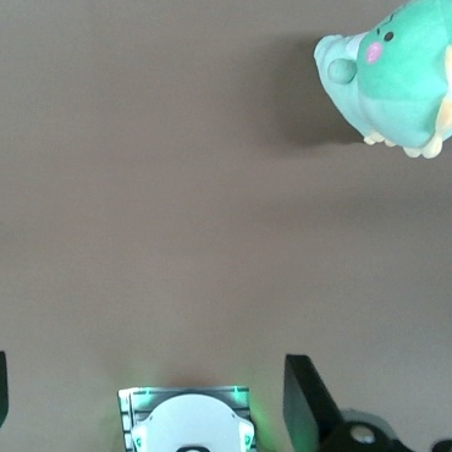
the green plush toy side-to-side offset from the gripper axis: right 19.4 cm
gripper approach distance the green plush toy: 22.6 cm
